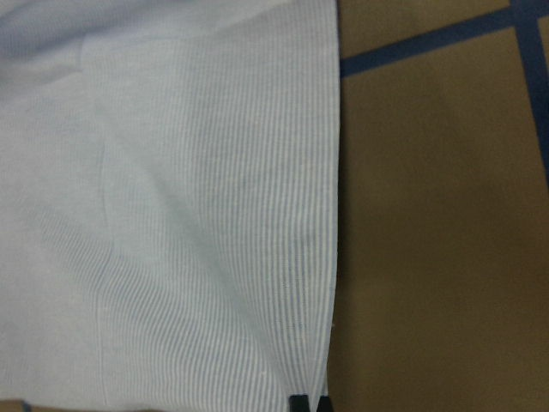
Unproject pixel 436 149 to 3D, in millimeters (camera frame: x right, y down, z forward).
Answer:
(84, -29, 207)

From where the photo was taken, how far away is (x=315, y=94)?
0.723 feet

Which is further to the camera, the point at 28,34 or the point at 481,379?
the point at 28,34

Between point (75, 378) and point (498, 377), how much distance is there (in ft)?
0.875

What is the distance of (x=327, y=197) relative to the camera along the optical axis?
215 millimetres

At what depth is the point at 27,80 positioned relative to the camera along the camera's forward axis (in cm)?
28.3

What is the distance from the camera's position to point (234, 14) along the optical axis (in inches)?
8.88

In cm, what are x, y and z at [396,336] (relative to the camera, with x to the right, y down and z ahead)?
(6.7, 7.3, 22.0)

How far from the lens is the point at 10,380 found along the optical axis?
306 mm

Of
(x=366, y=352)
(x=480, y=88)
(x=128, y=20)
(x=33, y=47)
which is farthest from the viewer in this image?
(x=33, y=47)

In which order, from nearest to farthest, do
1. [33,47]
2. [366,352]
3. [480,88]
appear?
[480,88], [366,352], [33,47]

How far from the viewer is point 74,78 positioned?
0.885 feet

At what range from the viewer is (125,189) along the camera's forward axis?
261mm

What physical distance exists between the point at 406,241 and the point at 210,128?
0.128 metres

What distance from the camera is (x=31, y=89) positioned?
0.283m

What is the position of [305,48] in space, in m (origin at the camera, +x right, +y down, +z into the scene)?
(0.017, -0.087, 0.222)

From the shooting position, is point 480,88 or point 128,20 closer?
point 480,88

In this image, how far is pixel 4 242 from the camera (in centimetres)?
29.9

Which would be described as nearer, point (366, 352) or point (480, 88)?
point (480, 88)

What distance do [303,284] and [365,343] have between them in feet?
0.179

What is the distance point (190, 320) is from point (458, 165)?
172 mm

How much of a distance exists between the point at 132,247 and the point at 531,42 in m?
0.251
